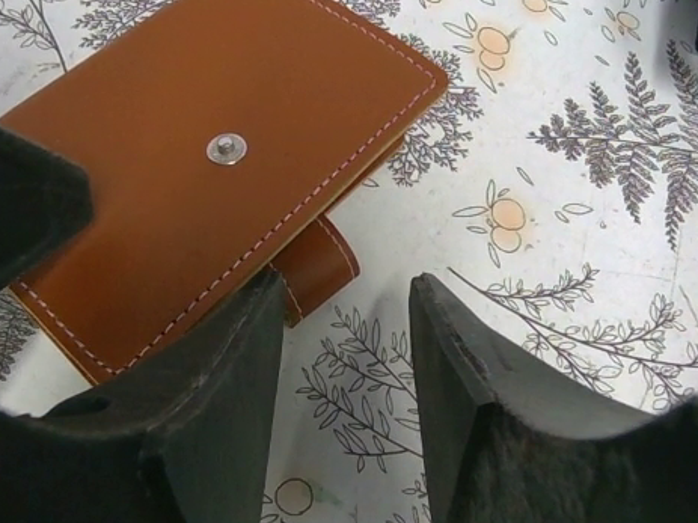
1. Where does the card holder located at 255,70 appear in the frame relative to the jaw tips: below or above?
Above
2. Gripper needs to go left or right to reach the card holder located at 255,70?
Left!
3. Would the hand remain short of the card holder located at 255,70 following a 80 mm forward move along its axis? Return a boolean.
false
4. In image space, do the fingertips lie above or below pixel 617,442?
Above
